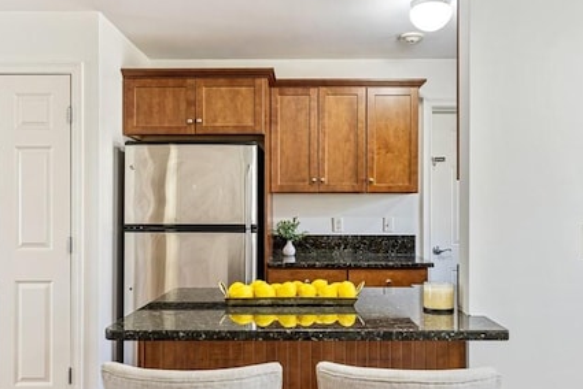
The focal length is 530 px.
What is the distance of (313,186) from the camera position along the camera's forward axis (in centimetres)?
391

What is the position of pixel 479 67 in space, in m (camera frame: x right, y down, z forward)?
(0.64, -0.43, 1.81)

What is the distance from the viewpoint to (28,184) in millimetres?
3188

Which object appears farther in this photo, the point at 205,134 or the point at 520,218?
the point at 205,134

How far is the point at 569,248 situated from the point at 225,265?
7.07 ft

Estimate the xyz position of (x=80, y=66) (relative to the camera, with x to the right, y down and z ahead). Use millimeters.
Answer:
(-1254, -759, 3193)

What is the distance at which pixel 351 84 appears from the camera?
12.8 ft

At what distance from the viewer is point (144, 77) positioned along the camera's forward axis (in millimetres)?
3682

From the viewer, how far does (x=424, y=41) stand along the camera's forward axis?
3708 mm

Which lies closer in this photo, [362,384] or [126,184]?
[362,384]

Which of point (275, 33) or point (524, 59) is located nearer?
point (524, 59)

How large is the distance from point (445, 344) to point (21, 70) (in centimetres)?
285

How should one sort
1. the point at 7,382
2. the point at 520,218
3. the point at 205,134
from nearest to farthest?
the point at 520,218 → the point at 7,382 → the point at 205,134

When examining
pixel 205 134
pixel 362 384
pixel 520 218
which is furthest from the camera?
pixel 205 134

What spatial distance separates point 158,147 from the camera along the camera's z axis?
3465 millimetres

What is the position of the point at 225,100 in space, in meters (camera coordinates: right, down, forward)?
(-0.46, -0.65, 3.71)

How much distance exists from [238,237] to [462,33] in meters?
2.01

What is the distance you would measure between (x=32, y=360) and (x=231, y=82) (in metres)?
2.17

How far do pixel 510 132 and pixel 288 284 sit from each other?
959mm

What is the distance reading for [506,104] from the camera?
70.9 inches

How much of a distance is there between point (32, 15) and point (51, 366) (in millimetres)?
2086

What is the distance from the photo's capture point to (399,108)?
12.8 feet

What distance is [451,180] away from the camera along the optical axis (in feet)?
13.9
